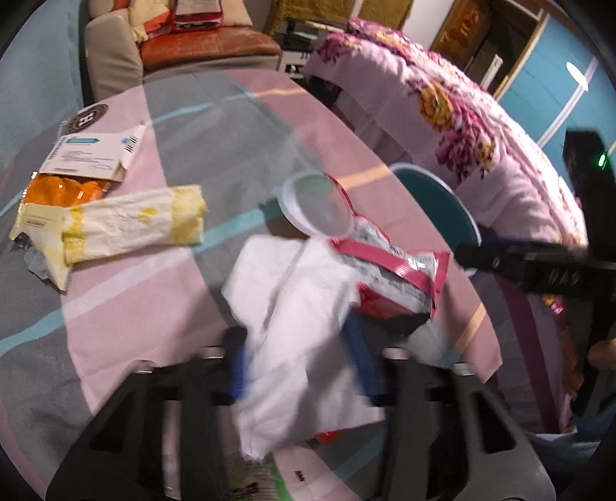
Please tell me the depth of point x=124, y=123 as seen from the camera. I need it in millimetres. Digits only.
219
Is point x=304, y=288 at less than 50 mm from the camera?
no
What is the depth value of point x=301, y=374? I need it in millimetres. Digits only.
98
